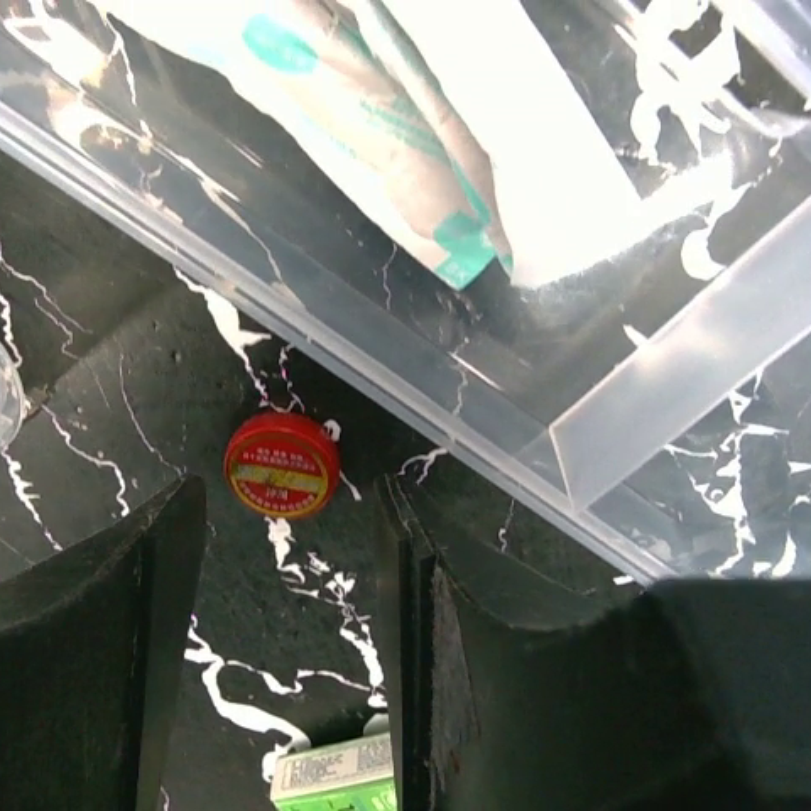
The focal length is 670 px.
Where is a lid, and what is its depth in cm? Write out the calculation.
Location: (283, 468)
Edge pixels: (225, 465), (338, 465)
Size in pixels = 338 - 225 = 113 px
Actual size ≈ 2.5 cm
Depth = focal length × actual size / size in pixels = 670 × 2.5 / 113 = 14.8 cm
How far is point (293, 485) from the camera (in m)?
0.150
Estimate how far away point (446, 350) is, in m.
0.136
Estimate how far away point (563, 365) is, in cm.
13.5
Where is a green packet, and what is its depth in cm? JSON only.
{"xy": [343, 776], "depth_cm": 19.6}
